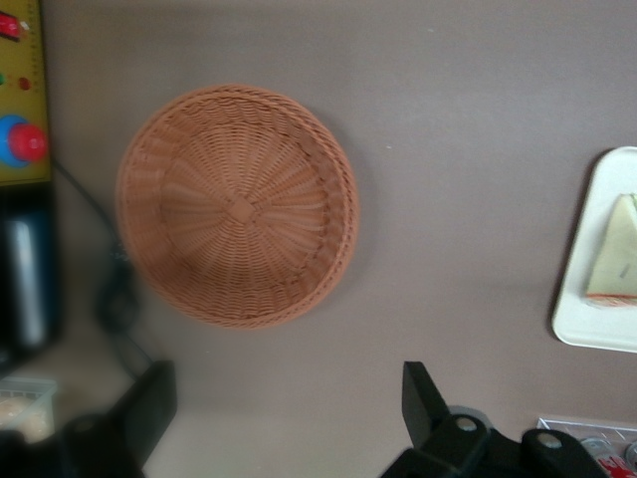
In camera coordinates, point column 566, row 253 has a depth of 0.51 metres.
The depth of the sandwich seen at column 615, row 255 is 0.49 metres.
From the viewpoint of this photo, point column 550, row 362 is 0.54 metres away.
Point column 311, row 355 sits 0.56 metres from the camera.
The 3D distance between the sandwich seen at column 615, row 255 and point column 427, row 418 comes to 0.52 metres.
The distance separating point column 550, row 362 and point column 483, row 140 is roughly 0.33 metres.
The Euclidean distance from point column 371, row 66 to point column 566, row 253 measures 0.35 metres.
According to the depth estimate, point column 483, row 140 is 0.48 metres from the camera.
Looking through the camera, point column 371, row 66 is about 0.46 metres away.
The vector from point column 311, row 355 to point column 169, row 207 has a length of 0.28 metres.
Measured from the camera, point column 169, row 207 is 0.50 metres away.
